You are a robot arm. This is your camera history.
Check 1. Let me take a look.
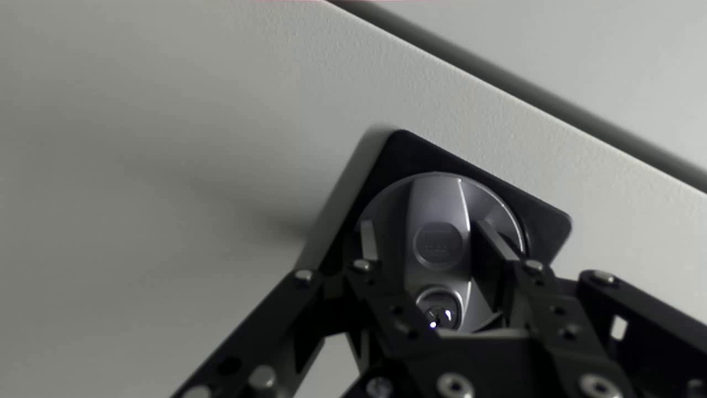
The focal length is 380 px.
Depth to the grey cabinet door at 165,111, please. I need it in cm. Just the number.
17.3
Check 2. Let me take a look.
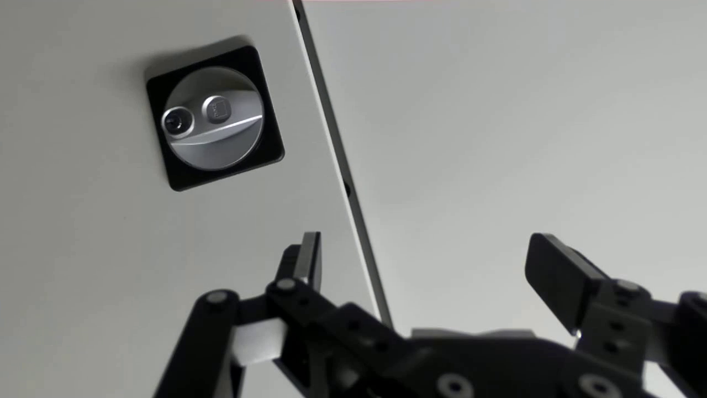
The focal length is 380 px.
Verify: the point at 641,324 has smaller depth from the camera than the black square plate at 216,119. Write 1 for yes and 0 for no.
1
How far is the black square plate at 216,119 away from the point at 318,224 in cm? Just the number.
10.3
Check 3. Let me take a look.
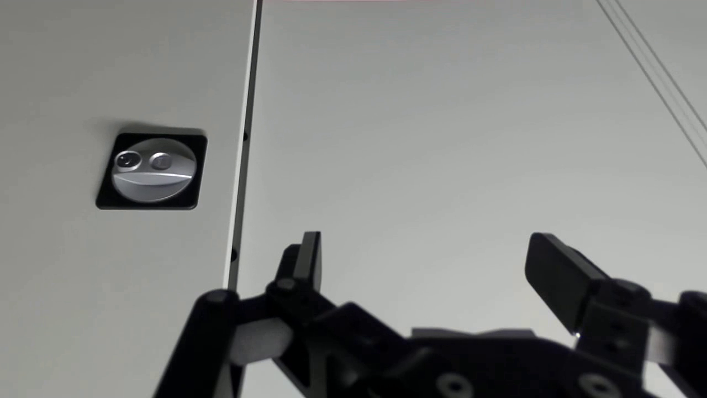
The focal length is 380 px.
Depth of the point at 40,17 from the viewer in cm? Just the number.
45.0
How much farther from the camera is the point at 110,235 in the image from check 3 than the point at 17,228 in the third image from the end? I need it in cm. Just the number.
14.7
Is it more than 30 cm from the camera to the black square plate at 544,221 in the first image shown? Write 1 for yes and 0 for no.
0
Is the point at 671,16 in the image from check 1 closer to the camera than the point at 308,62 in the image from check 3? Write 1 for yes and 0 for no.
1
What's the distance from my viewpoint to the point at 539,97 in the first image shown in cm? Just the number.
15.6
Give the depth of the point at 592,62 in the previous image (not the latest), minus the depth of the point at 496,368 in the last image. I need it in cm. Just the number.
18.6
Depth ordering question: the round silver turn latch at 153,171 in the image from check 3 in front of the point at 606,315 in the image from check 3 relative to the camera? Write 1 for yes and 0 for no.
0
